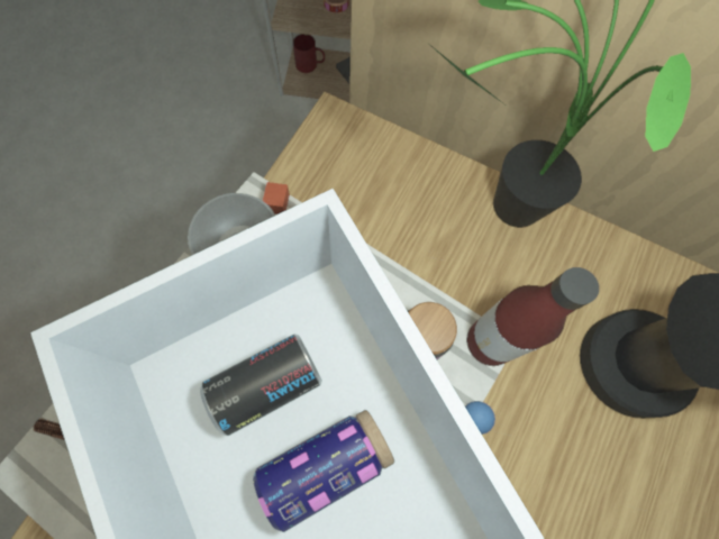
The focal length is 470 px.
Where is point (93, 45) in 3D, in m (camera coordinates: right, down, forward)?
(-1.065, -0.897, 1.842)

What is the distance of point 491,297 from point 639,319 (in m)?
0.168

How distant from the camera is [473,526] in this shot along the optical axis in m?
0.515

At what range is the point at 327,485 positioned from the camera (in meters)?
0.463

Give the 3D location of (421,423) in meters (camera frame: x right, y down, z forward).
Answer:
(0.072, 0.179, 0.548)

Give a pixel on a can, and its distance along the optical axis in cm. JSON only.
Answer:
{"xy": [260, 385], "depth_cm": 49.2}

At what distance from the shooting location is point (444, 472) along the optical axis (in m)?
0.532

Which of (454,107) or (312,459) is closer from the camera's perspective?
(312,459)

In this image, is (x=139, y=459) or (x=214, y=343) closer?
(x=139, y=459)

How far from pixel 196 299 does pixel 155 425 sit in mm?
169

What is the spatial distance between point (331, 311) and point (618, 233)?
398 mm

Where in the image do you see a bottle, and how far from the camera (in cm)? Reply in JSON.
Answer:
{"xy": [529, 317], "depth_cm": 42.4}

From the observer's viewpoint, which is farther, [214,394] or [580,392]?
[580,392]

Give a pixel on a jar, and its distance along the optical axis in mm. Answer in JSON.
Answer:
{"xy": [321, 471], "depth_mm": 464}

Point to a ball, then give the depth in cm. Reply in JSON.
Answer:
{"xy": [481, 416], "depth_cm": 52.1}

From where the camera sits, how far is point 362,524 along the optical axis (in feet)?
1.675

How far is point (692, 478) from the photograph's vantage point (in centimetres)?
54.3

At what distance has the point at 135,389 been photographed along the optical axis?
0.537 metres

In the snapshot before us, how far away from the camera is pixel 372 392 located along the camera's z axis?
1.830 ft

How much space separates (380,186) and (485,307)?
0.706ft

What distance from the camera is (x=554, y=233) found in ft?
2.099
